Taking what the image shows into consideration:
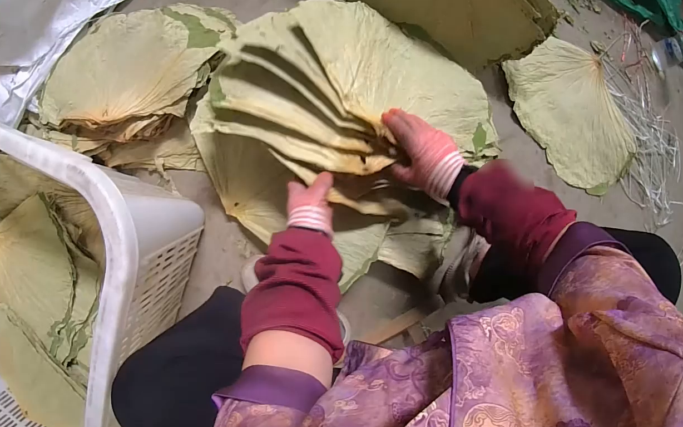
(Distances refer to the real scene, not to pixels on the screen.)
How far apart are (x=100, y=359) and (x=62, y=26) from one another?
775 mm

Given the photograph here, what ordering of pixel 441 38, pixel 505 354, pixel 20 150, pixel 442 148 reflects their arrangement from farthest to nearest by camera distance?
pixel 441 38 → pixel 442 148 → pixel 20 150 → pixel 505 354

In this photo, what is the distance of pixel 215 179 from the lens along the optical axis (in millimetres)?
607

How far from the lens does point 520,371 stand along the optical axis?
200 millimetres

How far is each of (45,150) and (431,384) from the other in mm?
406

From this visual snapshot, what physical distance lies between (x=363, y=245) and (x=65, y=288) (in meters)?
0.541

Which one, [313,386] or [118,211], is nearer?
[118,211]

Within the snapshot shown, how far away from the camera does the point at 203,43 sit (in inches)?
21.09

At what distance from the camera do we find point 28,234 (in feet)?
1.447

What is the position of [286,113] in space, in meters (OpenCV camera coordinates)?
(-0.080, -0.148, 0.492)

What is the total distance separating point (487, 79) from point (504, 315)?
0.566 m

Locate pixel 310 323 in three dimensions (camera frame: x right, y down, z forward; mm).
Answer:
(-29, 111, 335)

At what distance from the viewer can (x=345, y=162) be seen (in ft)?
1.662

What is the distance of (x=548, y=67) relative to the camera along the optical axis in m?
0.633

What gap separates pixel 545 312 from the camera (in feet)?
0.809

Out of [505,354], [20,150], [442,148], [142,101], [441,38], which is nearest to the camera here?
[505,354]

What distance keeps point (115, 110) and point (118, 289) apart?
0.423 metres

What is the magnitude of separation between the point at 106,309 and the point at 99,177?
0.411ft

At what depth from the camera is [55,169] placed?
243 millimetres

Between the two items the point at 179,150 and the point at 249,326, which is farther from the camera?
the point at 179,150

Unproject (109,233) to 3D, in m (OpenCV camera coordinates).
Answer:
(-0.203, 0.020, 0.253)

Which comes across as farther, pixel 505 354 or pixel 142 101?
pixel 142 101

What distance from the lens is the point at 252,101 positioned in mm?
481
